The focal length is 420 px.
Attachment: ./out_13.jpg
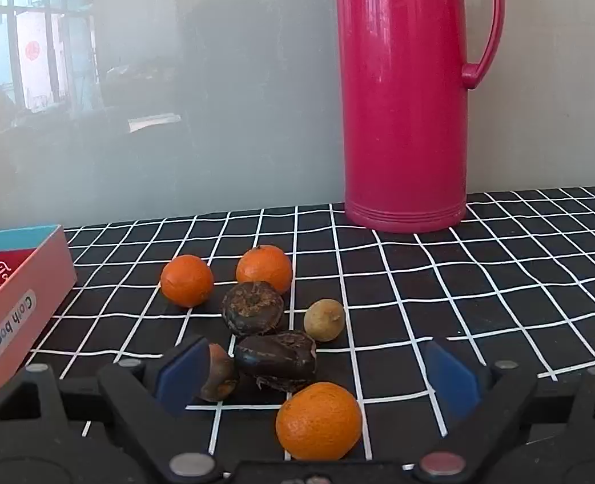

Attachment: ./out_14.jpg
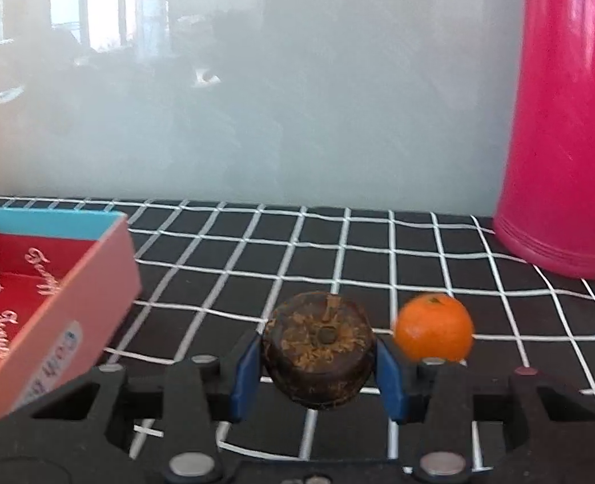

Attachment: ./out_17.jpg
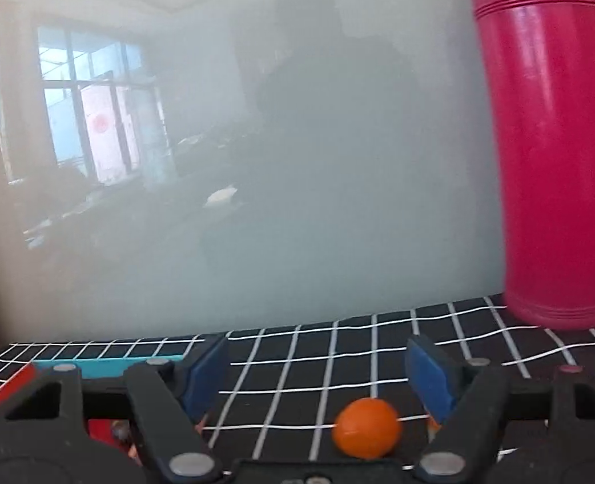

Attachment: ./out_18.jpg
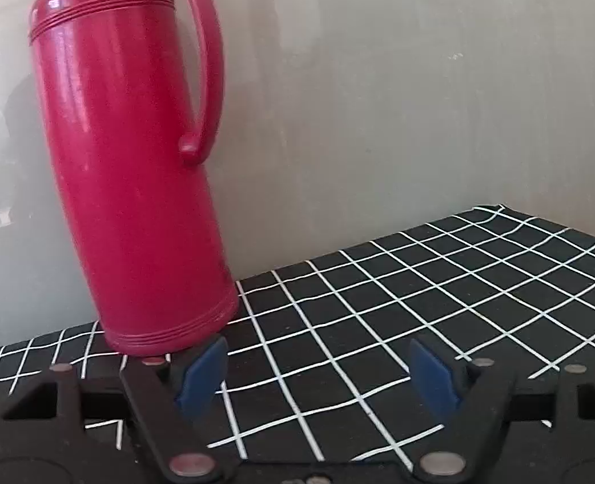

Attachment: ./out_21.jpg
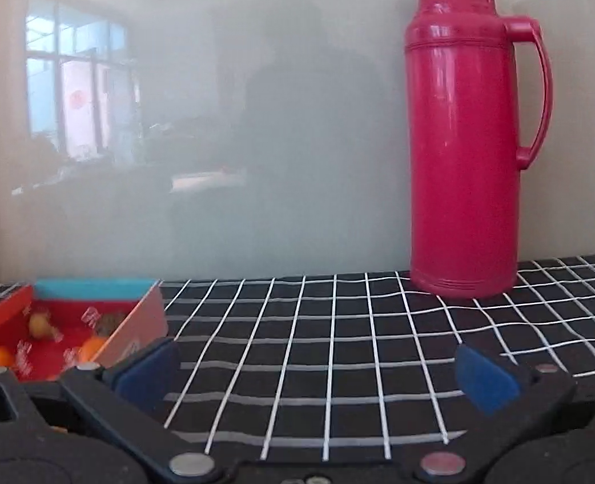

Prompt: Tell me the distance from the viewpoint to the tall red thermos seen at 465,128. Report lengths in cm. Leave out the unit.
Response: 40.2

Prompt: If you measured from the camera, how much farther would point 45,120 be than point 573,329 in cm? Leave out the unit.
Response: 23.0

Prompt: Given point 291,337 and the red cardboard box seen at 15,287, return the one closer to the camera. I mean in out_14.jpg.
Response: point 291,337

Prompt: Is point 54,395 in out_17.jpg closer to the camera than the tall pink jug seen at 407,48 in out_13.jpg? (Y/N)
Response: Y

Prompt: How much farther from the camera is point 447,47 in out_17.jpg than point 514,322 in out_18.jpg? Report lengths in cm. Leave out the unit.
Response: 9.7

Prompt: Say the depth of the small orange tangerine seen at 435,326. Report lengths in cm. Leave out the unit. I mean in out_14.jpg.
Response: 19.7

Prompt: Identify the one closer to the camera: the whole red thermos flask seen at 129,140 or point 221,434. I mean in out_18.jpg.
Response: point 221,434

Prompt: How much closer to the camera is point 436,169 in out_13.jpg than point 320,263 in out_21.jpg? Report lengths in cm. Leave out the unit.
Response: 19.0

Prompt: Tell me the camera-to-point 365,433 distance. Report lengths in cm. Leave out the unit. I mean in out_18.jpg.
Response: 21.4

